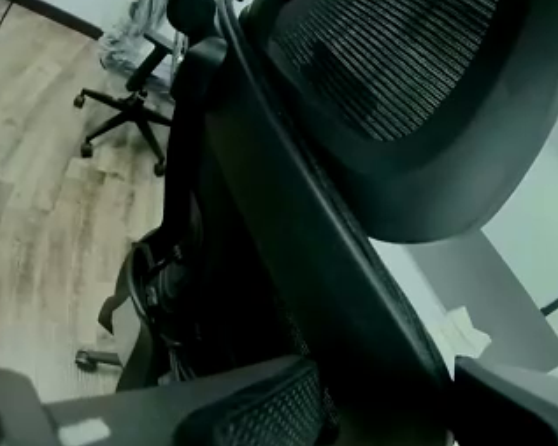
What's the distance to pixel (500,336) from the camera position?

48.7 centimeters

Would you say pixel (467,350) sits under 40 centimeters away from the camera? Yes or no?

no

I want to know how far pixel (474,318) is from the camera.

55.1 centimeters

does pixel (509,257) sit further than 33 centimeters away from the lens
Yes or no?

yes

What's the 3D distance pixel (536,174) to pixel (520,236)?

25.7 centimeters

Depth to pixel (520,236), please.

68.4 centimeters

What distance separates pixel (536,174) from the camera?

66.3 centimeters

